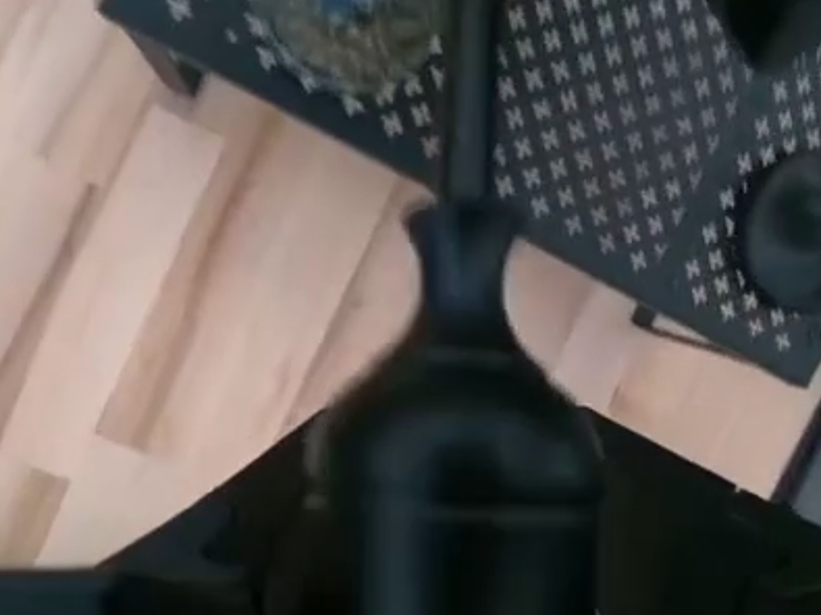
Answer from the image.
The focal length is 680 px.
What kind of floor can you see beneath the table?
Light wooden planks
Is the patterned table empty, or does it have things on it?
It has things on it
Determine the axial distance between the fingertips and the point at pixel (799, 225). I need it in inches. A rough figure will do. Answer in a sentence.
In the gripper's forward direction, the gap from the tips to the point at pixel (799, 225) measures 7in.
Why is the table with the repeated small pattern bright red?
It isn't red; it's dark, almost black
